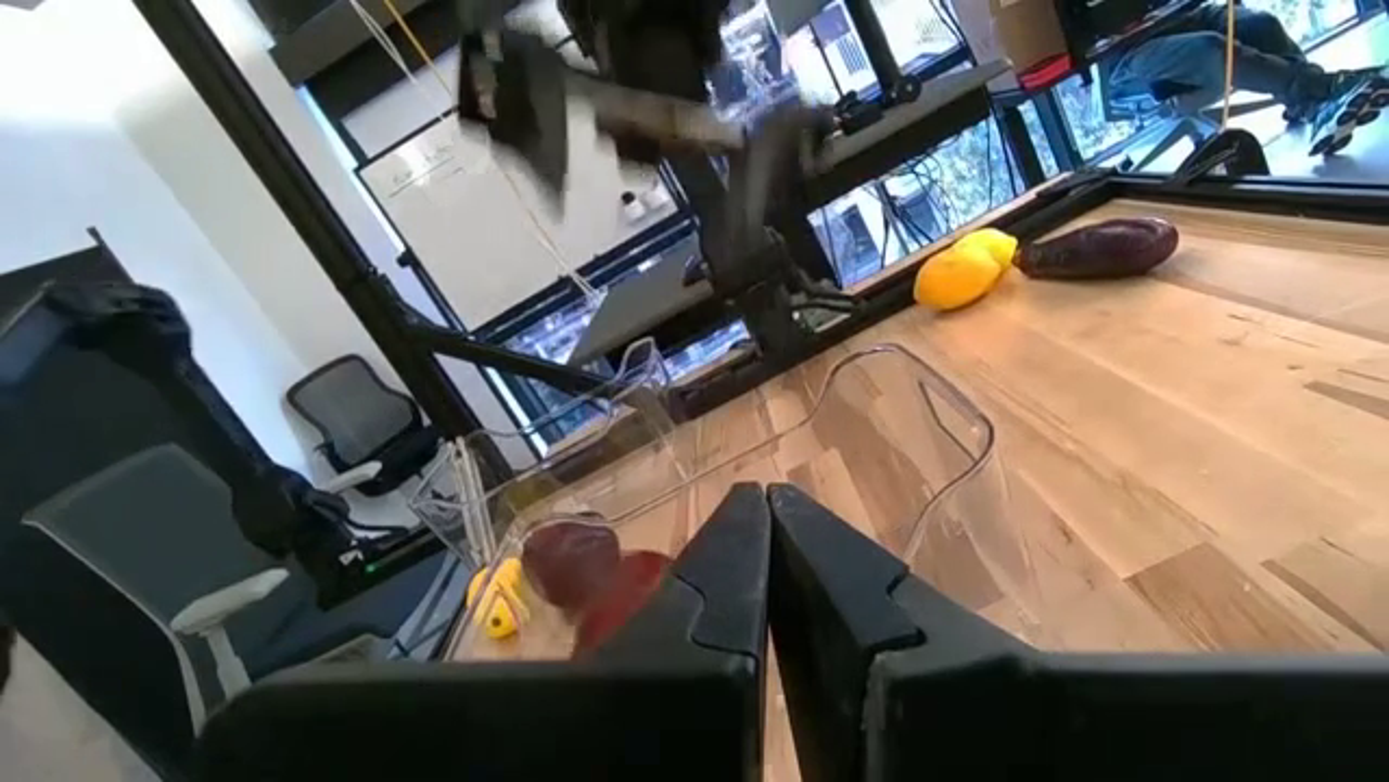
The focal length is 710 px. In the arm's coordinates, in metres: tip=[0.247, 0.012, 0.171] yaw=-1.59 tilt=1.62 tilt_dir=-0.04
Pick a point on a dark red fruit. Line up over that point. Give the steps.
Dark red fruit: pixel (571, 555)
Going straight down, the gripper lands: below the picture
Offset right in the picture ≈ -0.203 m
Offset up in the picture ≈ 0.362 m
Picture right, in the arm's axes = (cos(yaw), sin(yaw)) = (cos(-1.59), sin(-1.59)) = (-0.019, -1.000)
Picture up, in the arm's axes = (-sin(yaw), cos(yaw)) = (1.000, -0.019)
Move = offset right × picture right + offset up × picture up = -0.203 × (-0.019, -1.000) + 0.362 × (1.000, -0.019) = (0.366, 0.196) m
Target = tip + move = (0.247, 0.012) + (0.366, 0.196) = (0.613, 0.208) m
Length of the move = √(0.366² + 0.196²) = 0.415 m
Lined up before the move (within 0.02 m)? 0.415 ≥ 0.02, so no
